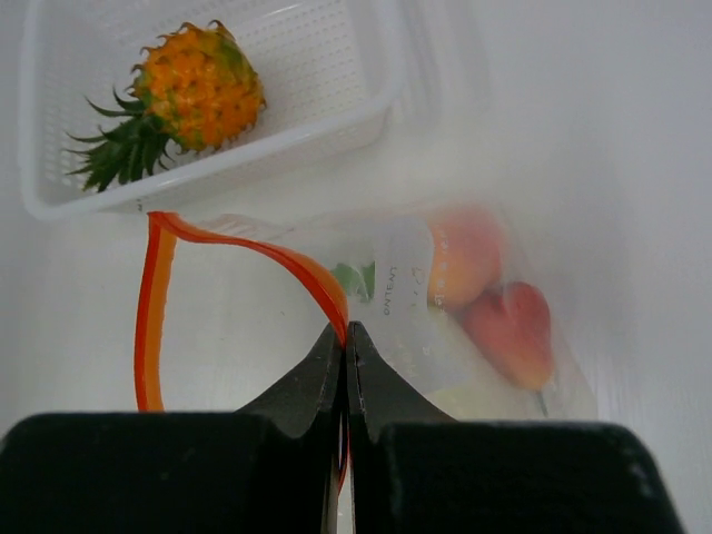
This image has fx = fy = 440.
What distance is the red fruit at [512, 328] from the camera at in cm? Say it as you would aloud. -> thirty-four centimetres
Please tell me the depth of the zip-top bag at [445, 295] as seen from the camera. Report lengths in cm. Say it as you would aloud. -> thirty-six centimetres
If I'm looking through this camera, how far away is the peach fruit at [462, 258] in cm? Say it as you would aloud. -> thirty-six centimetres
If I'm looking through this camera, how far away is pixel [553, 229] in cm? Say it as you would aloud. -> thirty-six centimetres
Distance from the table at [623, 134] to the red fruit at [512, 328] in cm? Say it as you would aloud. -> nineteen centimetres
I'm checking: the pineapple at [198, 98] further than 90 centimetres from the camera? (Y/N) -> N
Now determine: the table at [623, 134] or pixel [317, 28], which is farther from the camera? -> pixel [317, 28]
